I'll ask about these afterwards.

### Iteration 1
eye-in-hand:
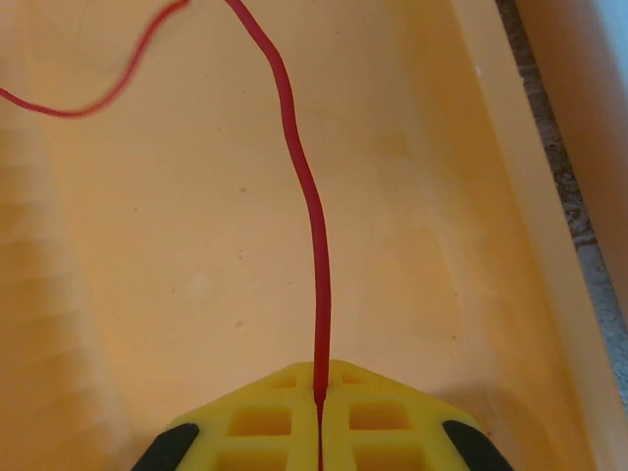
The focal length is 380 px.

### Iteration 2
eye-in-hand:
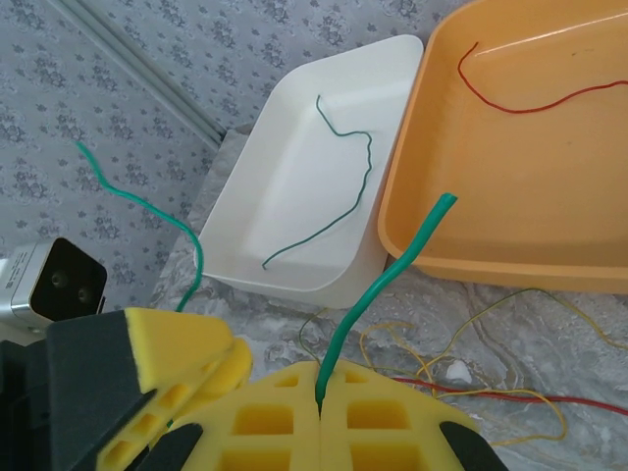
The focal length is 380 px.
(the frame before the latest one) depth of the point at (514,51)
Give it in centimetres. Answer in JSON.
{"estimate_cm": 13.2}
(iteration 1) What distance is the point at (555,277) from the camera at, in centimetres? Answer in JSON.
{"estimate_cm": 7.3}
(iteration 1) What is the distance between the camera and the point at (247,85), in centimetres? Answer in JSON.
{"estimate_cm": 16.7}
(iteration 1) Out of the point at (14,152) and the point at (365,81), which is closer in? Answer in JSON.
{"estimate": "point at (365,81)"}
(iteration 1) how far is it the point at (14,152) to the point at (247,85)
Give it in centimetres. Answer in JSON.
{"estimate_cm": 14.2}
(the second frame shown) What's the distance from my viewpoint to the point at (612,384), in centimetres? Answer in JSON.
{"estimate_cm": 27.2}
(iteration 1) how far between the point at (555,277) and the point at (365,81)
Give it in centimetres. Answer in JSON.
{"estimate_cm": 10.3}
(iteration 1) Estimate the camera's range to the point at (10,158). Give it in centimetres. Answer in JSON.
{"estimate_cm": 20.6}
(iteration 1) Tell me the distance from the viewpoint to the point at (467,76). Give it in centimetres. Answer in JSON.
{"estimate_cm": 8.0}
